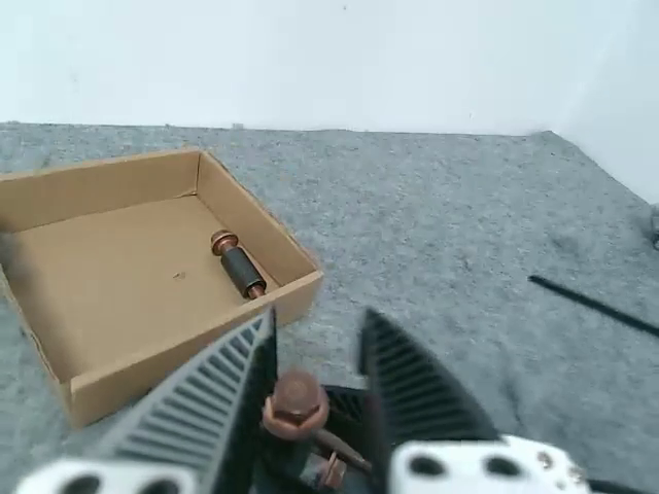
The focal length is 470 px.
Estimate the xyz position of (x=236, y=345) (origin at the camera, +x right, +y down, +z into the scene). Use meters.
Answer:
(-0.020, 0.023, 0.107)

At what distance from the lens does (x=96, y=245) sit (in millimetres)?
340

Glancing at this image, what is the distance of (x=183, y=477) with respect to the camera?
0.233ft

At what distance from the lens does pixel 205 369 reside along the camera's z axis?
0.096 meters

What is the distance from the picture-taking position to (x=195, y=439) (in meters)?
0.079

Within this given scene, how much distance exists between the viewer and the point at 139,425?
0.082 metres

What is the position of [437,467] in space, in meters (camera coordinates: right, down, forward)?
(0.017, 0.033, 0.070)

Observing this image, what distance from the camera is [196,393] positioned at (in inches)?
3.51

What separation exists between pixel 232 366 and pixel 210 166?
302mm

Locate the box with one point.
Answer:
(124,279)

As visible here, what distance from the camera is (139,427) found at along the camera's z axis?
0.081 metres

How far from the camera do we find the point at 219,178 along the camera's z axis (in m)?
0.375
